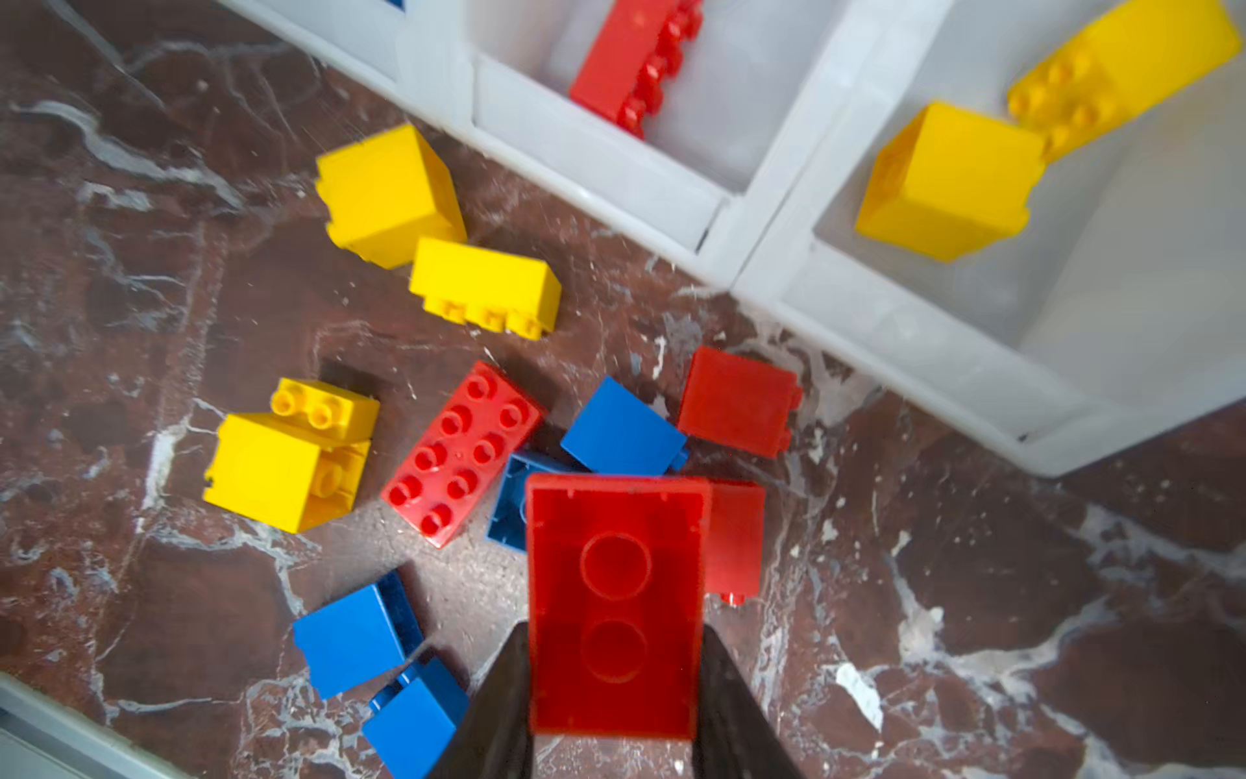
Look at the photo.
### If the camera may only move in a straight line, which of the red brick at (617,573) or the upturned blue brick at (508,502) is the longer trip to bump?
The upturned blue brick.

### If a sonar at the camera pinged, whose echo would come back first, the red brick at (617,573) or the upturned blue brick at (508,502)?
The red brick.

